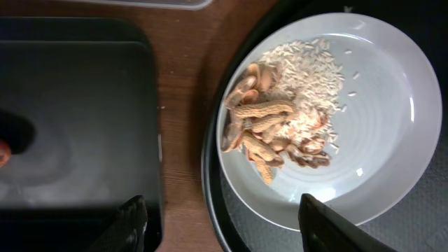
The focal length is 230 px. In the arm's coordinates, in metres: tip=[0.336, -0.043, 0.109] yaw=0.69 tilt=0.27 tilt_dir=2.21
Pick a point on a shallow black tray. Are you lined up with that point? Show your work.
Shallow black tray: pixel (417, 17)
Where the gripper would land: (222, 145)
Gap right in the picture ≈ 0.166 m
Gap up in the picture ≈ 0.110 m
Picture right, in the arm's axes = (cos(yaw), sin(yaw)) = (cos(0.69), sin(0.69)) = (0.771, 0.637)
Picture up, in the arm's axes = (-sin(yaw), cos(yaw)) = (-0.637, 0.771)
Move = gap right × picture right + gap up × picture up = 0.166 × (0.771, 0.637) + 0.110 × (-0.637, 0.771) = (0.058, 0.191) m
Target = tip + move = (0.336, -0.043) + (0.058, 0.191) = (0.394, 0.148) m
Distance to move = √(0.058² + 0.191²) = 0.200 m
Lined up (within 0.02 m)? 0.200 ≥ 0.02, so no
